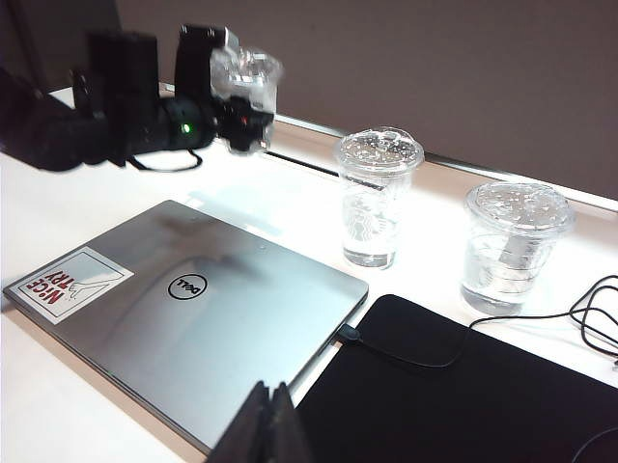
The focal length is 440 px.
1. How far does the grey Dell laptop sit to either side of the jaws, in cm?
Measured sideways from the fingers, the position of the grey Dell laptop is 12.3 cm to the left.
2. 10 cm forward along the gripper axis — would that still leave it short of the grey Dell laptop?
Yes
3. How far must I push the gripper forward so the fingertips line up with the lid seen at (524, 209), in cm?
Measured along the approach axis, the fingertips are short of the lid seen at (524, 209) by 30.6 cm.
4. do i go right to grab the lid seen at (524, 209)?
Yes
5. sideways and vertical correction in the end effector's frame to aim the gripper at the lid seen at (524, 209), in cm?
In gripper coordinates, pointing the fingers straight at the lid seen at (524, 209) calls for a shift of 20.1 cm to the right and 11.9 cm down.
